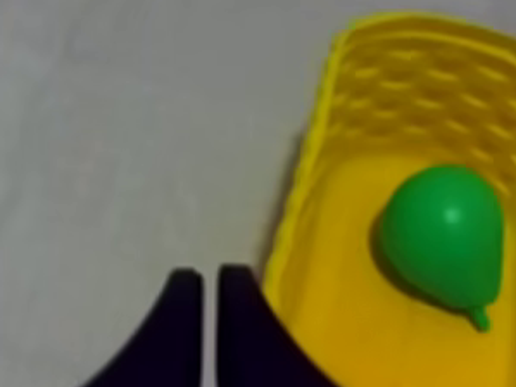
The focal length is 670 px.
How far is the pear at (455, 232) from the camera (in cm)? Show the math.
True span ≈ 6.6 cm
Edge pixels: (421, 293), (485, 182)
Span in pixels = √((485 − 421)² + (293 − 182)²) = 128 px
Distance = focal length × true span ÷ span in pixels = 670 × 6.6 ÷ 128 = 34.5 cm
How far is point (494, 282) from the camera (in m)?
0.333
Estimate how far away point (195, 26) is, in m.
0.419
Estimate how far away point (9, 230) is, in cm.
32.0
